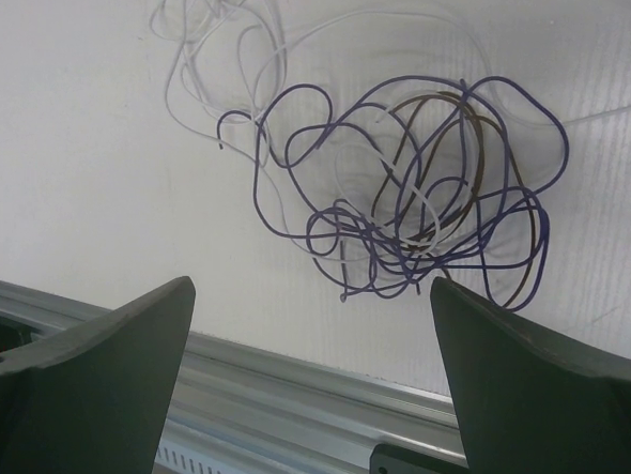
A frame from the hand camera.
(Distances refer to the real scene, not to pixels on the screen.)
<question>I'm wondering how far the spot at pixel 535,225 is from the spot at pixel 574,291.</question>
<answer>4.0 cm.</answer>
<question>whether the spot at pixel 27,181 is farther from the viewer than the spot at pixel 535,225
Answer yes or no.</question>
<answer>Yes.</answer>
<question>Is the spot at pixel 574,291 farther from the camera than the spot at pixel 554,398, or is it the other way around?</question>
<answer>The spot at pixel 574,291.</answer>
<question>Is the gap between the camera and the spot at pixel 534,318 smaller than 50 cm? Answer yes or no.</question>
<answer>Yes.</answer>
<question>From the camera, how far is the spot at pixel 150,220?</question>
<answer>33.1 cm.</answer>
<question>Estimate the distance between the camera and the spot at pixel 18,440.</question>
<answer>6.3 cm.</answer>
